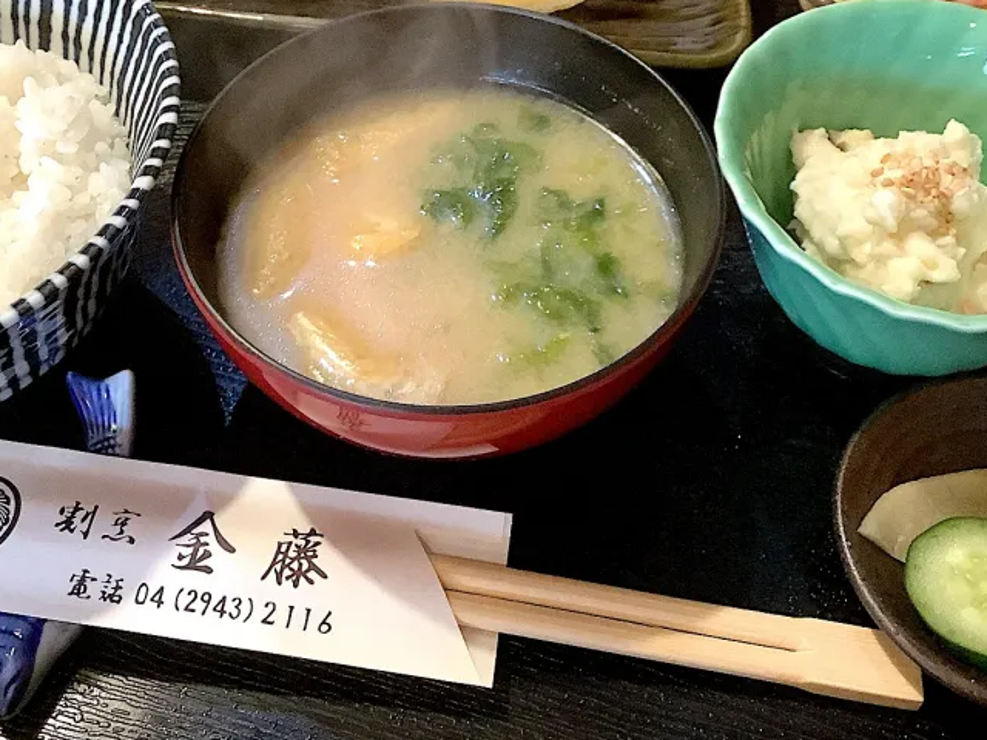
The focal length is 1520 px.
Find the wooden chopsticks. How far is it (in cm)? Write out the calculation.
Location: (685, 632)
Edge pixels: (440, 581), (921, 679)
Size in pixels = √((921 - 440)² + (679 - 581)²) = 491 px
Physical size ≈ 9.2 cm
Distance = focal length × physical size / size in pixels = 1520 × 9.2 / 491 = 28.5 cm
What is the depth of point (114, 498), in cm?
30.1
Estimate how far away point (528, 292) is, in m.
0.32
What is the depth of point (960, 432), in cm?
30.5
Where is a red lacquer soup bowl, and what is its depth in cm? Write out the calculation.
Location: (441, 65)
Edge pixels: (173, 199), (719, 190)
Size in pixels = √((719 - 173)² + (199 - 190)²) = 546 px
Physical size ≈ 12.0 cm
Distance = focal length × physical size / size in pixels = 1520 × 12.0 / 546 = 33.4 cm
